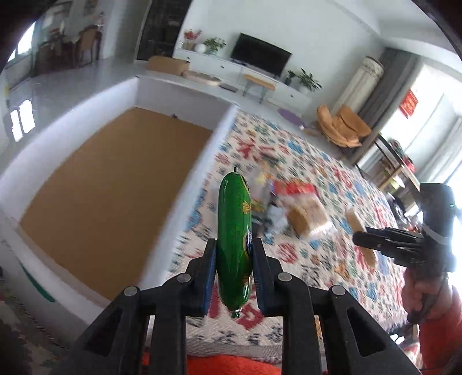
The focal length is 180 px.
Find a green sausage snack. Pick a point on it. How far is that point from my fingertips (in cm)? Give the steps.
Where the fingertips would meet: pixel (233, 245), depth ≈ 13.1 cm
Green sausage snack: pixel (233, 230), depth ≈ 11.0 cm
Forward = object depth - fingertip depth = 11.0 - 13.1 = -2.1 cm
Right of the fingertips ≈ 0.0 cm
Down from the fingertips ≈ -1.5 cm
Straight-line distance = sqrt(forward^2 + right^2 + down^2) = sqrt((-2.1)^2 + 0.0^2 + (-1.5)^2) = 2.6 cm
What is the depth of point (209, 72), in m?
2.25
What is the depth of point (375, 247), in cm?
17.5
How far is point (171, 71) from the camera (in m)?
1.99
